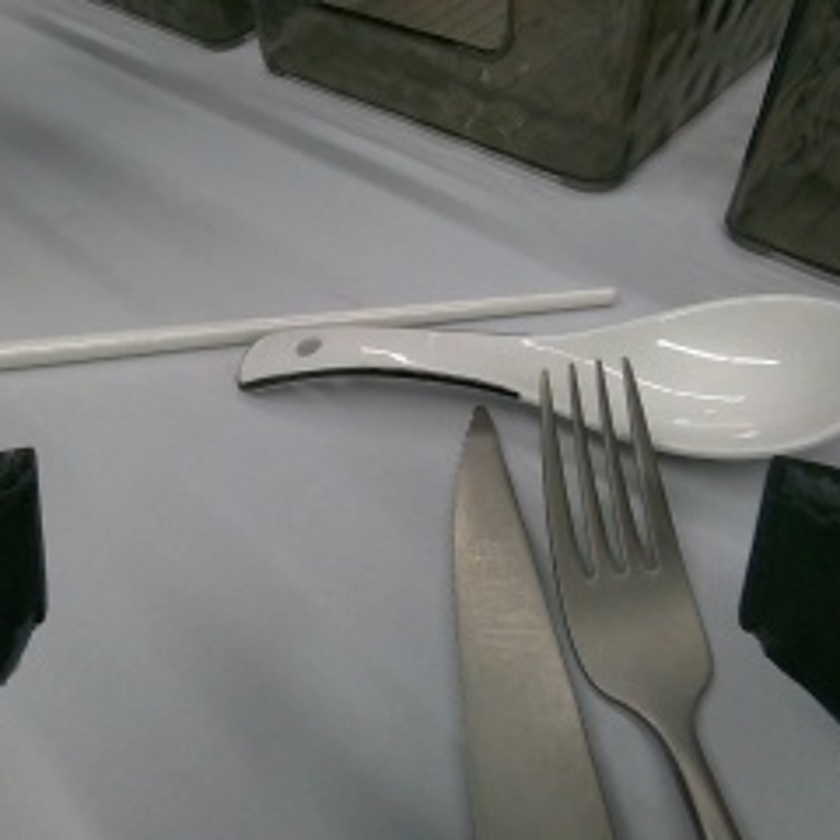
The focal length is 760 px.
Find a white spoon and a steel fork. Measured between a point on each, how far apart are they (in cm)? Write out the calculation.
White spoon: pixel (764, 369), depth ≈ 15.5 cm
Steel fork: pixel (631, 614), depth ≈ 13.7 cm
Offset in the image plane ≈ 5.7 cm
Depth offset = 15.5 − 13.7 = 1.8 cm
Total distance = √(offset in the image plane² + depth offset²) = √(5.7² + 1.8²) = 6.0 cm
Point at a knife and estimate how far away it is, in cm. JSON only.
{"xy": [530, 757], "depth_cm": 12.5}
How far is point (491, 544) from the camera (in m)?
0.15
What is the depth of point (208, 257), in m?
0.22
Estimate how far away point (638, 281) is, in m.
0.19
